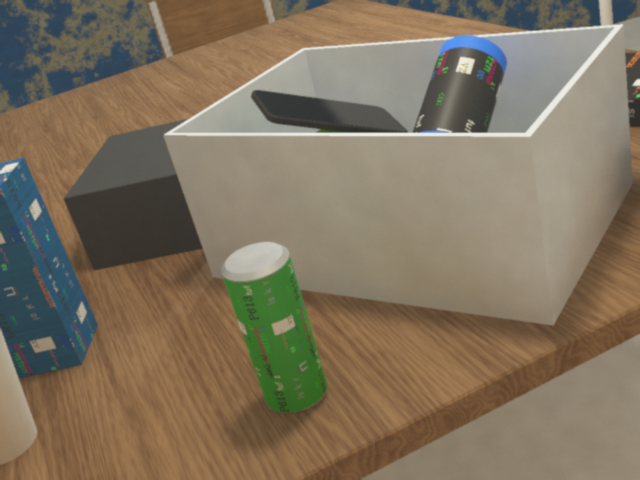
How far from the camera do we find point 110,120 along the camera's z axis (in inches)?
60.74

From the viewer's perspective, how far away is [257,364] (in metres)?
0.615

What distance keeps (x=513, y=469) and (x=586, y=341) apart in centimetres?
103.6

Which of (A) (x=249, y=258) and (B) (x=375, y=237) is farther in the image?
(B) (x=375, y=237)

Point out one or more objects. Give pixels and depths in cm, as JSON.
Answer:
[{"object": "can", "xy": [275, 326], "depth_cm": 59.0}]

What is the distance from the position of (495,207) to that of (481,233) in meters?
0.030

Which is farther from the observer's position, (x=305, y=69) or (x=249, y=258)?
(x=305, y=69)

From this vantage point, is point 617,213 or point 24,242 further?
point 617,213

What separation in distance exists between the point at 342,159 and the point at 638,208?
0.316 meters

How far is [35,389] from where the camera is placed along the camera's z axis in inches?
29.73

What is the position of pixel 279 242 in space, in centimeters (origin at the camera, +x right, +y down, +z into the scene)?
(-4.0, 0.2, 78.2)

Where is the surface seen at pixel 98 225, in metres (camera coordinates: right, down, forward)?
(-0.260, -0.017, 0.928)

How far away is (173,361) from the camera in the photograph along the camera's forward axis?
2.431ft

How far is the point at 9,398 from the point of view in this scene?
2.137 ft

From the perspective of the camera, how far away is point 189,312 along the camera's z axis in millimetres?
814

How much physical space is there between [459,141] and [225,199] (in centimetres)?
27.4

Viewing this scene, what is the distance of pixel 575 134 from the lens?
66.2 cm

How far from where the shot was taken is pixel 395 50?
0.897 m
